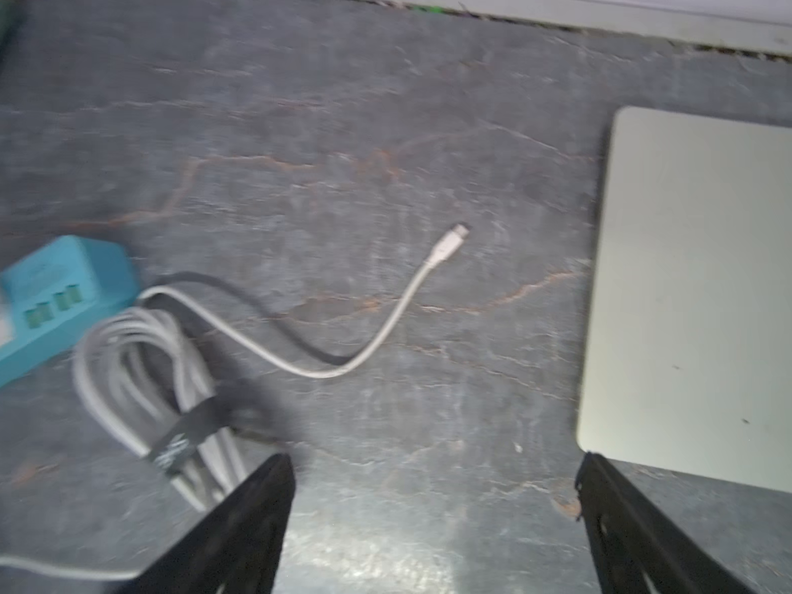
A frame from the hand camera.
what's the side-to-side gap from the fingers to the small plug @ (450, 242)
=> Right: 0.5 in
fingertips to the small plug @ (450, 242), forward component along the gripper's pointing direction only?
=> About 6.1 in
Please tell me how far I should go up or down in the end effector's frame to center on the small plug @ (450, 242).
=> Up: 0.4 in
